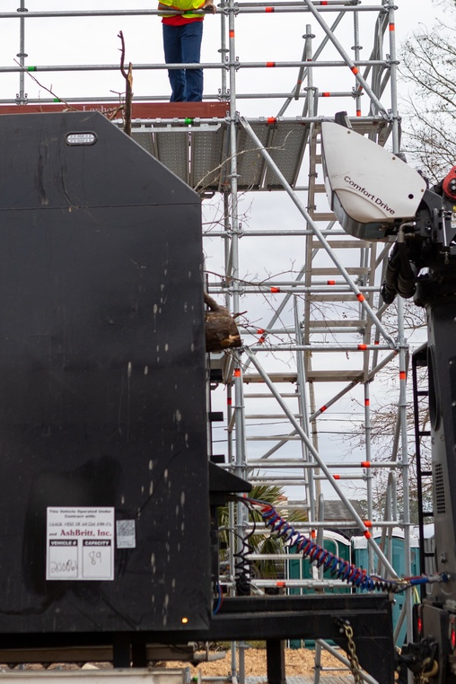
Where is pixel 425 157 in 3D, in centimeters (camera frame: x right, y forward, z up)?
(357, 2080, 336)

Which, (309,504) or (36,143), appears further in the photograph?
(309,504)

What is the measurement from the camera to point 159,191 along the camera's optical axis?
17.0 ft

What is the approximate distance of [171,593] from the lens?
5.00m

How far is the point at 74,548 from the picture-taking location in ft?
16.3

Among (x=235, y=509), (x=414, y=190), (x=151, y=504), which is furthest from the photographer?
(x=235, y=509)

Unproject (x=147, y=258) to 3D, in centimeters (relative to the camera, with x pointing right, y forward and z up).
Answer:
(-37, 515, 38)

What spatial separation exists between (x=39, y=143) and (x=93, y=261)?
63 centimetres

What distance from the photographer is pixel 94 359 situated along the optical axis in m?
5.08

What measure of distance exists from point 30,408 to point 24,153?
3.95ft

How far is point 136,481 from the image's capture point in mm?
5016

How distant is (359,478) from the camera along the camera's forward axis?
10850 millimetres

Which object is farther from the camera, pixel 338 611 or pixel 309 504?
pixel 309 504

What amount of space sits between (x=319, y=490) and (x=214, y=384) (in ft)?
20.6

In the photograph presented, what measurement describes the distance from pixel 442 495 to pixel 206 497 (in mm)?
1528

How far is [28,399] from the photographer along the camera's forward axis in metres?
5.04

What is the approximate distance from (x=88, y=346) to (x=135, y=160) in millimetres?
898

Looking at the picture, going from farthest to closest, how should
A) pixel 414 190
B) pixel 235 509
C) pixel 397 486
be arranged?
1. pixel 397 486
2. pixel 235 509
3. pixel 414 190

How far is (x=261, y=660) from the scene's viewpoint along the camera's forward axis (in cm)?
1202

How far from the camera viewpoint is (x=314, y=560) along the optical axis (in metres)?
7.41

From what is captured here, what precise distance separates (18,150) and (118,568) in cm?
199

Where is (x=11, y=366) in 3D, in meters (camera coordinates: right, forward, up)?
(-0.99, 5.07, -0.11)

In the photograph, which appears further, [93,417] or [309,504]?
[309,504]
